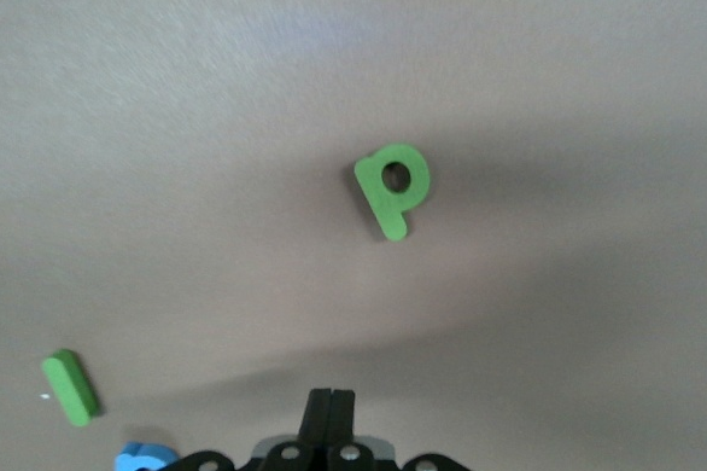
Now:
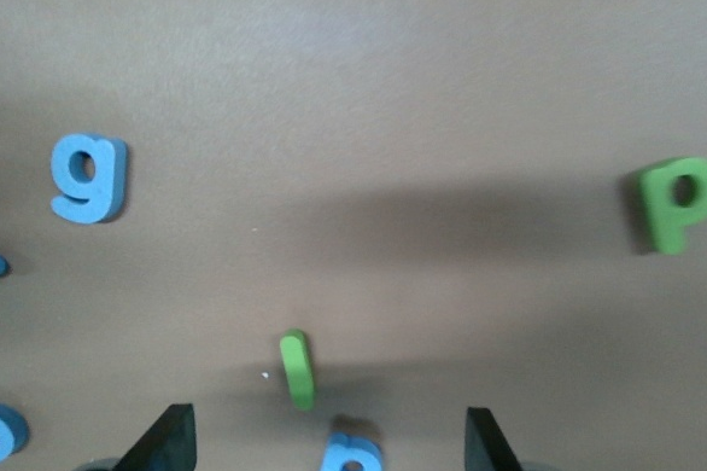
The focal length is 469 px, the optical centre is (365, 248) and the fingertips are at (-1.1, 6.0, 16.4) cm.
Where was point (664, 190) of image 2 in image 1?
[376, 179]
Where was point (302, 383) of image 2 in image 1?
[73, 401]
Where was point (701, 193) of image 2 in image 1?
[411, 178]
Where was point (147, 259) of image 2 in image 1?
out of view
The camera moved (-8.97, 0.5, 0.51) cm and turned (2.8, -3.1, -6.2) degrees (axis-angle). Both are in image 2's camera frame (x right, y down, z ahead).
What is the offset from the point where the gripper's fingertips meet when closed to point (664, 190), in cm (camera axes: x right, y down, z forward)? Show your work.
In image 1: (376, 179)
Lens distortion: small
With the camera's turn undone = (376, 179) rotated by (-2.8, 3.1, 6.2) degrees = (407, 205)
Parallax in x = 407 - 664 = -257 px
Pixels from centre = 407 - 365 = 42 px
Depth = (focal length * move right - pixels from centre * move ahead) / parallax = (469 * (-8.97) - 42 * 0.51) / (-257) = (-4206.93 - 21.42) / (-257) = -4228.35 / (-257) = 16.5 cm
Right of the camera: about 10.7 cm
Down from the camera: about -2.1 cm
From the fingertips = (right, down, depth) - fingertips = (10.7, -2.1, 16.5) - (-1.1, 6.0, 16.4) = (11.8, -8.1, 0.1) cm
Between the fingers? no
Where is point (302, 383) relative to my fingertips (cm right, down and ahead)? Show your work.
In image 1: (73, 401)
Lens distortion: small
With the camera's turn undone = (73, 401) rotated by (-2.8, 3.1, 6.2) degrees = (87, 391)
Parallax in x = 87 - 302 = -215 px
Pixels from centre = 87 - 365 = -278 px
Depth = (focal length * move right - pixels from centre * move ahead) / parallax = (469 * (-8.97) - (-278) * 0.51) / (-215) = (-4206.93 - (-141.78)) / (-215) = -4065.15 / (-215) = 18.9 cm
Right of the camera = (x - centre x) * depth / focal length = (302 - 365) * 18.9 / 469 = -2.5 cm
Down from the camera = (y - centre y) * depth / focal length = (383 - 248) * 18.9 / 469 = 5.4 cm
From the fingertips = (right, down, depth) - fingertips = (-2.5, 5.4, 18.9) - (-1.1, 6.0, 16.4) = (-1.4, -0.6, 2.5) cm
Between the fingers? no
